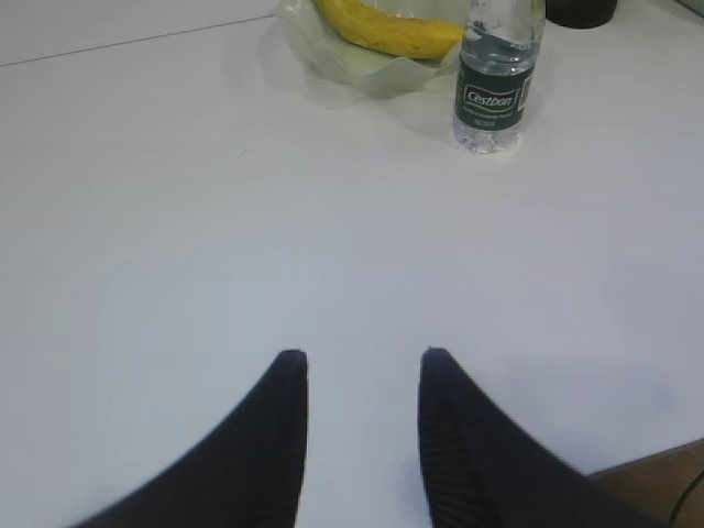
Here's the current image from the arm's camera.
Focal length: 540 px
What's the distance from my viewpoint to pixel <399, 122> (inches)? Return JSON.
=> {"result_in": 20.3}
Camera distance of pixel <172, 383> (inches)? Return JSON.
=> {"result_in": 14.3}
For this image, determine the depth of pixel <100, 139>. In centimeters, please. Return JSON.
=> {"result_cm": 52.8}
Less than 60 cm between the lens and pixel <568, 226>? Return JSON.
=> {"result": true}
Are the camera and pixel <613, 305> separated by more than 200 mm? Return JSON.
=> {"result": true}
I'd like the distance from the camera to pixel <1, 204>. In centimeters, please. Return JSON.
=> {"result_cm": 48.0}
